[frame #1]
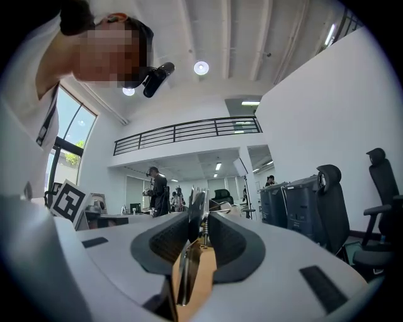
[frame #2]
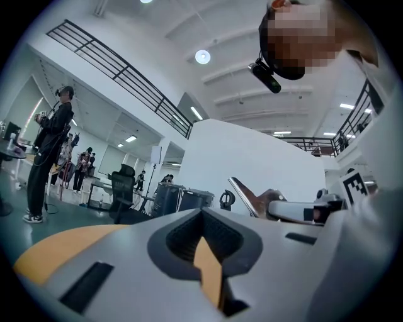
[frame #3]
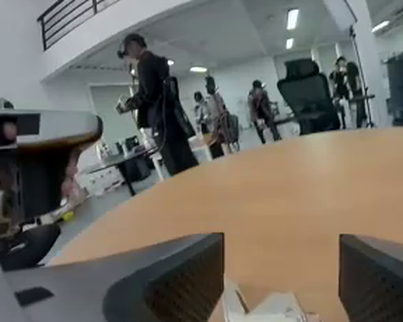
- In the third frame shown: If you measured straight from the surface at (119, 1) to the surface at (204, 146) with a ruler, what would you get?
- Just about 238 centimeters.
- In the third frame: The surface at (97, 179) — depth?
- Estimated at 441 centimeters.
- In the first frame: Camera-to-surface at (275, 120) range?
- Looks like 200 centimeters.
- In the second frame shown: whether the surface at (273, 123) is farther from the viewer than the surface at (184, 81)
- yep
